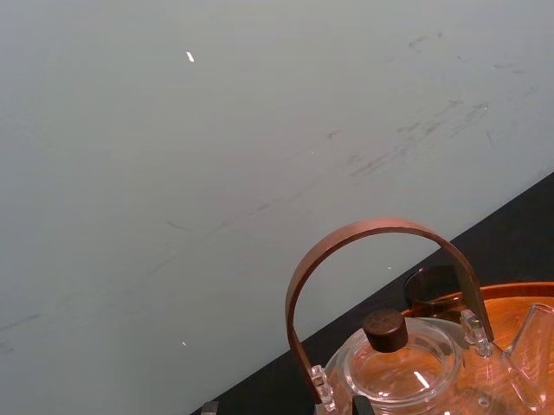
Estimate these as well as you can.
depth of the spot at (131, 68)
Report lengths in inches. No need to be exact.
Approximately 14 in.
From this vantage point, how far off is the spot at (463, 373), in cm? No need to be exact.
Somewhere near 19 cm.
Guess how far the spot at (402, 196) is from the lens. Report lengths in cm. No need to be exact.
Close to 47 cm.
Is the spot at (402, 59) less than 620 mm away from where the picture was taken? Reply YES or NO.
YES.
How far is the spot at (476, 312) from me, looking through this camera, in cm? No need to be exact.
The camera is 23 cm from the spot at (476, 312).
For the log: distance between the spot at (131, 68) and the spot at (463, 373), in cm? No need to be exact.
Roughly 38 cm in a straight line.
